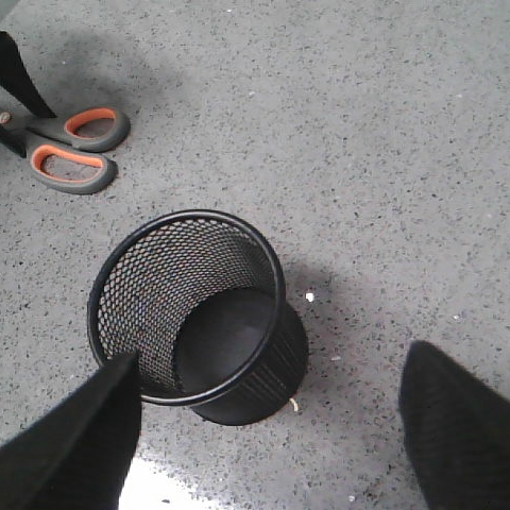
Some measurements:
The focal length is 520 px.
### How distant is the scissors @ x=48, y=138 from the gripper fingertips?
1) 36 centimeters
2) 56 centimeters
1

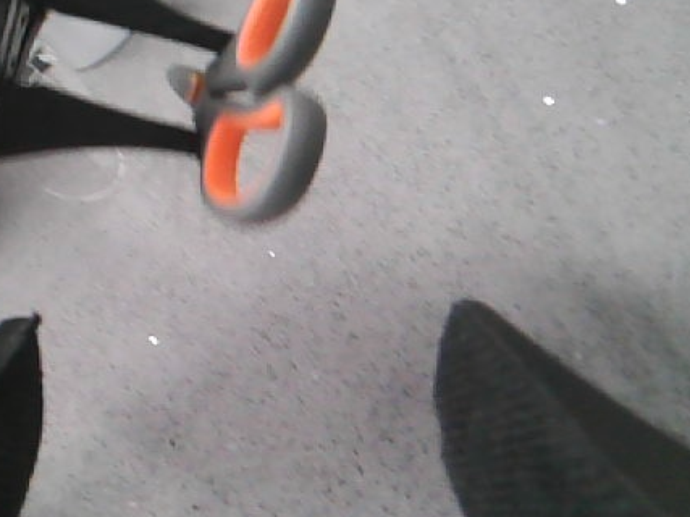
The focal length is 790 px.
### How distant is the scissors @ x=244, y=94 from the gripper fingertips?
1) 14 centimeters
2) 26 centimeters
1

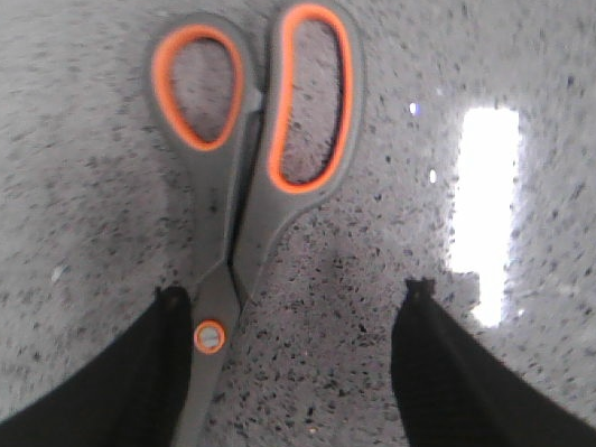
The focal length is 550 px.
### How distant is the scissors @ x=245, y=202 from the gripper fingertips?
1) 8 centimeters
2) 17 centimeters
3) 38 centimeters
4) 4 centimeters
1

